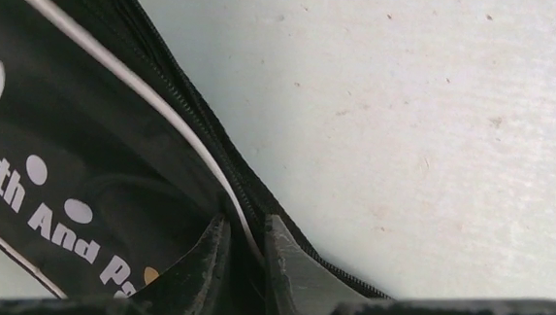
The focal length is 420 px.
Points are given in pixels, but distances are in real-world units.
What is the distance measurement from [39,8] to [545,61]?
0.177 meters

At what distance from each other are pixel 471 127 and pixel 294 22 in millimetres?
78

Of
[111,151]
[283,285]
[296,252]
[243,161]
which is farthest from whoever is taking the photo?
[243,161]

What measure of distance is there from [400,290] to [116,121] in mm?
138

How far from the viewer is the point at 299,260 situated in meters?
0.099

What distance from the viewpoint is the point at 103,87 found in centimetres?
14.9

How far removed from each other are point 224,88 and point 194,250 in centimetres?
9.2

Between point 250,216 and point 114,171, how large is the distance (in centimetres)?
5.9

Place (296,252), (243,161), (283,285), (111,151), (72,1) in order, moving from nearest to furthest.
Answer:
(283,285)
(296,252)
(72,1)
(111,151)
(243,161)

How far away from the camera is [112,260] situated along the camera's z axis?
0.181m

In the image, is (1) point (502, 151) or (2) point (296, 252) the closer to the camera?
(2) point (296, 252)

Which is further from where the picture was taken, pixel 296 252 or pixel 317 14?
pixel 317 14

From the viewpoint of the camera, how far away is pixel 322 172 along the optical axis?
0.587 ft

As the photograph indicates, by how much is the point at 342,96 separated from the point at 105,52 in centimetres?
9.0

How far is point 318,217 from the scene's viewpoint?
18.5 cm

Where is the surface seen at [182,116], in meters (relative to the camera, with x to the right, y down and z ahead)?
(-0.033, -0.014, 0.144)

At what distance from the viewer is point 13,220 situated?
0.190 meters

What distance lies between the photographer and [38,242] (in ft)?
0.627

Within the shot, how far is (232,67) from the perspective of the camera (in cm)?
17.7

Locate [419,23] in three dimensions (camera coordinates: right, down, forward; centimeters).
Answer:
(5.1, -4.8, 15.6)

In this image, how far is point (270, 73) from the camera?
0.570 ft

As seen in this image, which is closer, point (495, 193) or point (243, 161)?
point (495, 193)

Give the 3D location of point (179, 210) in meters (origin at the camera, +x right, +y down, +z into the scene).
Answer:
(-0.038, 0.020, 0.158)
